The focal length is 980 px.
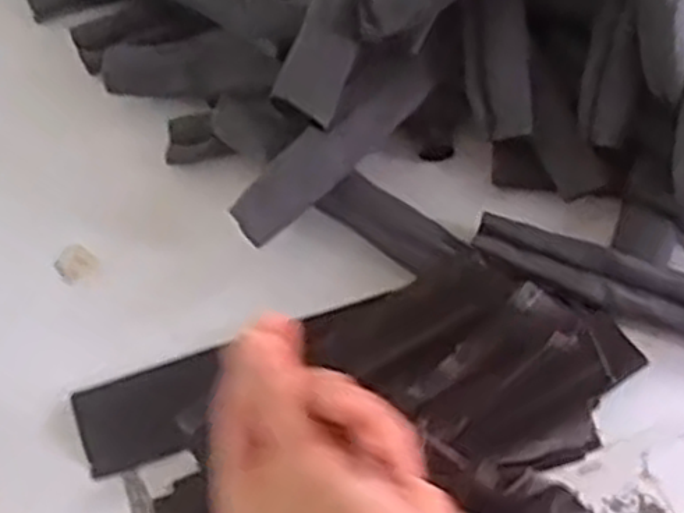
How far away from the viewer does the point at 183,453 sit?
20.98 inches

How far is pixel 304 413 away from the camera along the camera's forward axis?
38.1 centimetres

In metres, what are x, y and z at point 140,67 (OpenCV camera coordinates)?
(-0.124, -0.116, 0.632)

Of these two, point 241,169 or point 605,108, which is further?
point 241,169

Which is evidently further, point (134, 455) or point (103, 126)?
point (103, 126)

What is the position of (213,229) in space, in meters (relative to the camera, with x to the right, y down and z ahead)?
(-0.076, -0.015, 0.594)

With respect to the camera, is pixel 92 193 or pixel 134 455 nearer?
pixel 134 455

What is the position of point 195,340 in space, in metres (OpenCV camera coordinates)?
(-0.083, 0.049, 0.568)

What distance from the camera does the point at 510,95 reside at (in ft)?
1.841

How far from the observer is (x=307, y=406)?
38.3 centimetres

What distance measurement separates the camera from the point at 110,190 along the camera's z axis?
0.628m

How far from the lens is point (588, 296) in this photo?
0.541 meters

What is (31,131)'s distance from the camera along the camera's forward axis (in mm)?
660

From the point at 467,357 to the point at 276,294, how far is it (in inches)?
5.06

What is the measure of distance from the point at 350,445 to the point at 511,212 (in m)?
0.247

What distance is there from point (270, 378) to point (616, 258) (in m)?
0.244

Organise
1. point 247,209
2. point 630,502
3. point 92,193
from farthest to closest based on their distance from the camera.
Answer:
1. point 92,193
2. point 247,209
3. point 630,502

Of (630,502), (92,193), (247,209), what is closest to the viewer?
(630,502)

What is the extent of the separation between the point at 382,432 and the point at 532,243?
210mm

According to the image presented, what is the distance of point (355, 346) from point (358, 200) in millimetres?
100

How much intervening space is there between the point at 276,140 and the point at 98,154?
0.404 ft

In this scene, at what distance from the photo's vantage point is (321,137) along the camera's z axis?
56.7 centimetres

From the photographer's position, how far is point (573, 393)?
20.47 inches
